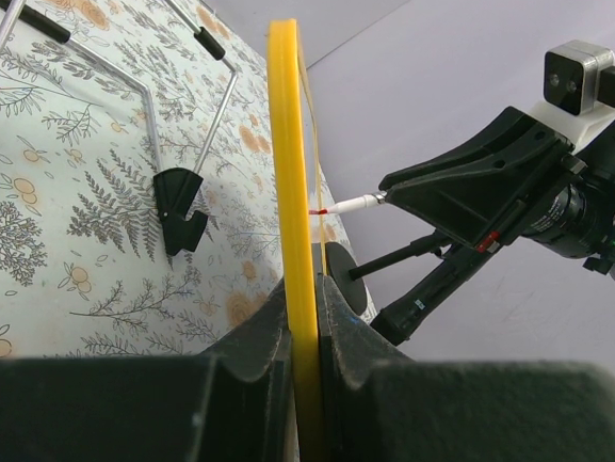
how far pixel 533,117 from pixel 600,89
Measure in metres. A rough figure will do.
0.04 m.
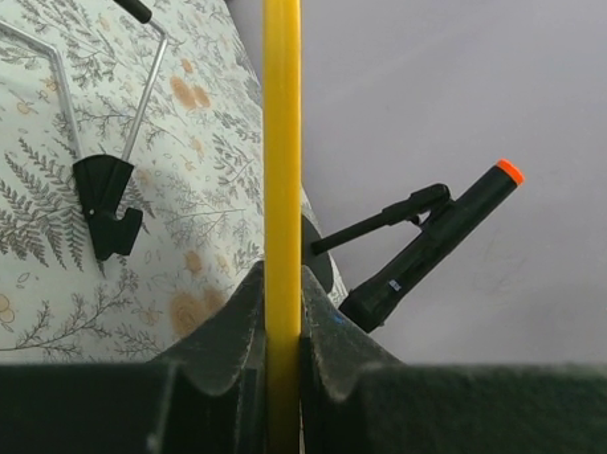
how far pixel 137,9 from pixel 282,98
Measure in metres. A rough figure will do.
0.27 m.
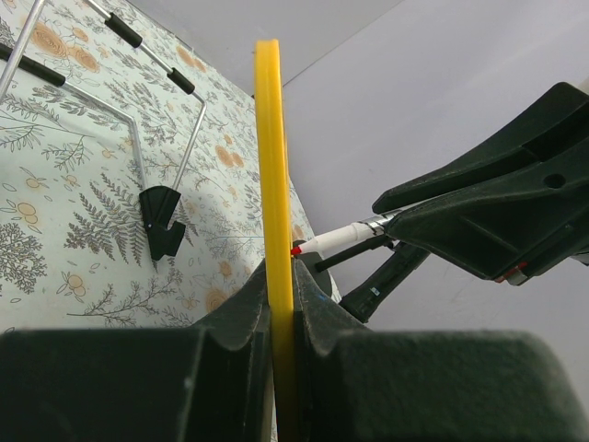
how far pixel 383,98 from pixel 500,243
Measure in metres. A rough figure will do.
0.63 m.
